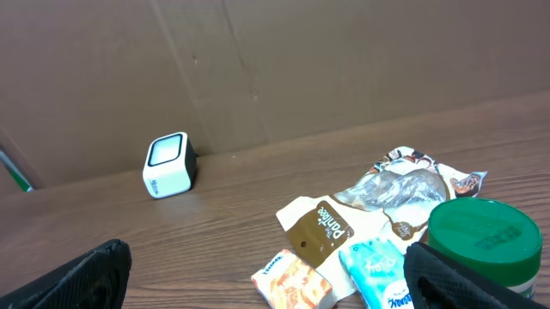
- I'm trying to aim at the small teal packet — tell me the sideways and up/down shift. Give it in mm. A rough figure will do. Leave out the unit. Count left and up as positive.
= (-89, -121)
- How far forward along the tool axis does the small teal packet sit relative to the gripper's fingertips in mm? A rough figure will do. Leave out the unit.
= 119
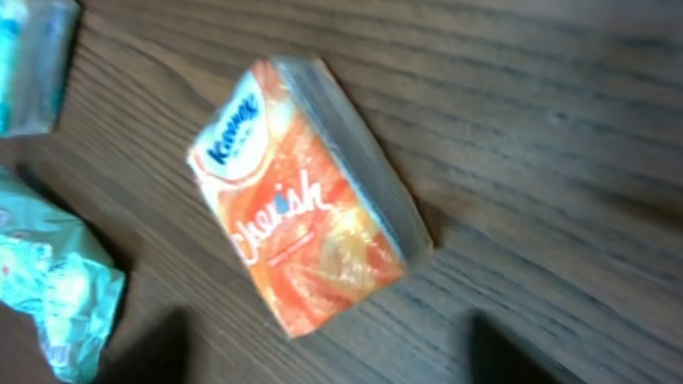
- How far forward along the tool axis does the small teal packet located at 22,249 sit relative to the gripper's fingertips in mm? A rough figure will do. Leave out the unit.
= 119
